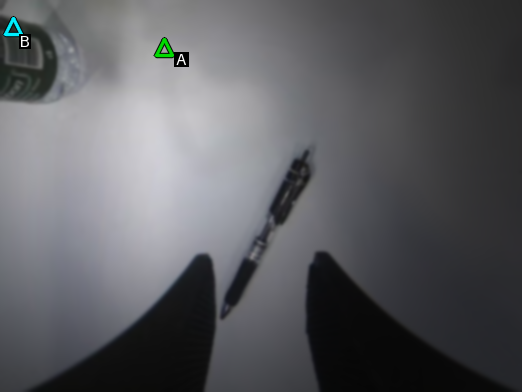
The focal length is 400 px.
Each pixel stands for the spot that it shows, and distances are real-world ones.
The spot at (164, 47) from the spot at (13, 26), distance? 3.8 inches
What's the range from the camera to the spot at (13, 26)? 10.5 inches
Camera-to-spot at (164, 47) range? 11.9 inches
